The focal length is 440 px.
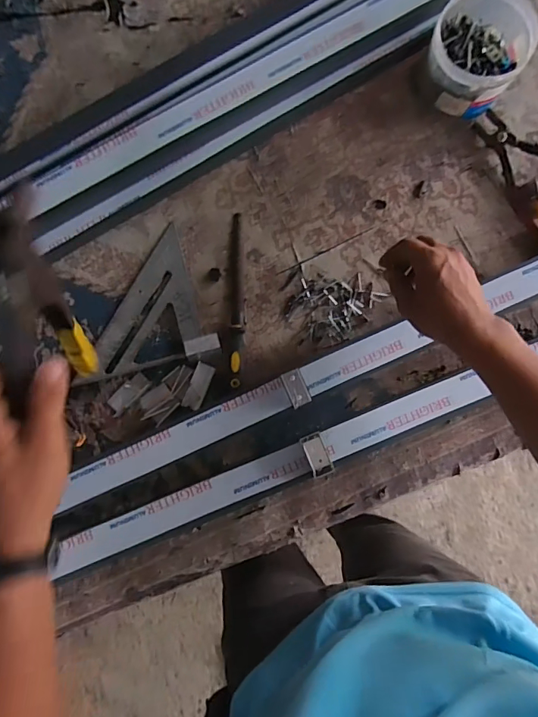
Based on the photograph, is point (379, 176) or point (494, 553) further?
point (494, 553)

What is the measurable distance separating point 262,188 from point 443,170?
24.4 centimetres

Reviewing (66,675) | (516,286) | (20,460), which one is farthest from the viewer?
(66,675)

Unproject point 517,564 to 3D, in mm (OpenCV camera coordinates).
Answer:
(734, 608, 1310)

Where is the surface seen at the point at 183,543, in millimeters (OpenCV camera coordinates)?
(-108, 233, 559)

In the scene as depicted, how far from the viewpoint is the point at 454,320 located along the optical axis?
0.44 meters

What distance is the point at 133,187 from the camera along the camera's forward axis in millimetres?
557

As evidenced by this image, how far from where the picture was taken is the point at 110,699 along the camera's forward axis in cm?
129.8

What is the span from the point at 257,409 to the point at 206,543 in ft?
0.60

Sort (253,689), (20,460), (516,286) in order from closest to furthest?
(20,460) < (253,689) < (516,286)

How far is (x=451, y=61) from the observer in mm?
521

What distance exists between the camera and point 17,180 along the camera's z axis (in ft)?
1.78

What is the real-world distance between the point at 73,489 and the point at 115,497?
0.05 meters

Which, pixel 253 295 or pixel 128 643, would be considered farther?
pixel 128 643

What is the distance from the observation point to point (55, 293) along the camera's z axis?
0.38 m

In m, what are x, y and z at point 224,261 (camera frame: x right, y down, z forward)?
(-0.059, -0.129, 0.587)

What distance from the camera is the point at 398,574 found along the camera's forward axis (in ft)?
1.78

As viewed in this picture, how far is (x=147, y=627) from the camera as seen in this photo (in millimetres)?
1289

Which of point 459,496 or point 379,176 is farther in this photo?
point 459,496

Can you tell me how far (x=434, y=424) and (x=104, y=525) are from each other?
43.1cm

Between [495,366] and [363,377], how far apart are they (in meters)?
0.18

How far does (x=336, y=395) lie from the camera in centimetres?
57.1

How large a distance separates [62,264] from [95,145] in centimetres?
15.4
